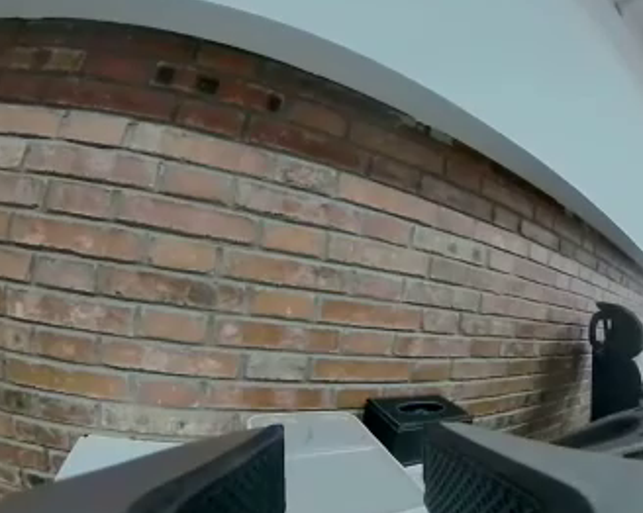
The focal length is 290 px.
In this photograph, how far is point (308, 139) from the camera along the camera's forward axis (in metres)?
0.52

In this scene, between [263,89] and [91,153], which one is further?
[263,89]

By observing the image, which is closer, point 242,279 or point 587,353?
point 242,279

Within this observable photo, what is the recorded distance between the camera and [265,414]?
1.500ft

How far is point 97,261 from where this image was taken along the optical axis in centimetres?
41.0

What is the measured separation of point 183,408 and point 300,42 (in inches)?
24.04

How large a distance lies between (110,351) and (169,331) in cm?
10.4

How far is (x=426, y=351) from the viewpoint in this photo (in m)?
0.61

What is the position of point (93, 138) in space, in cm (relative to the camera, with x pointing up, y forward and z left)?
(19.4, 40.3, 36.5)

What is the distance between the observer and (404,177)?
1.916ft

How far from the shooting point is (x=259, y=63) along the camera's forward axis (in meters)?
0.48

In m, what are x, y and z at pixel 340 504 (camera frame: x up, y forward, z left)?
(-0.281, 0.268, -0.016)

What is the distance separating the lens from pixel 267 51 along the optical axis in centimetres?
43.0

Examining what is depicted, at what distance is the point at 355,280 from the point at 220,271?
24.3 centimetres

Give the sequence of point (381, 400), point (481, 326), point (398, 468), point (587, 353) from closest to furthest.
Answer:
point (398, 468)
point (381, 400)
point (481, 326)
point (587, 353)

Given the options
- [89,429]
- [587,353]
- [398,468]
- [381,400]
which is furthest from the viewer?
[587,353]

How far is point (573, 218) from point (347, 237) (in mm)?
873

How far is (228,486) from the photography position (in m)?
0.06

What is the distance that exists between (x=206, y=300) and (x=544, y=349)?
986mm

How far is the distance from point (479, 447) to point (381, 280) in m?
0.51

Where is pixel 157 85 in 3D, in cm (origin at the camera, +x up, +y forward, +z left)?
(28.6, 43.2, 27.3)

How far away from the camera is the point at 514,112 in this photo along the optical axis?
50.6 cm

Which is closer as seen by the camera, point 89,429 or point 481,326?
point 89,429
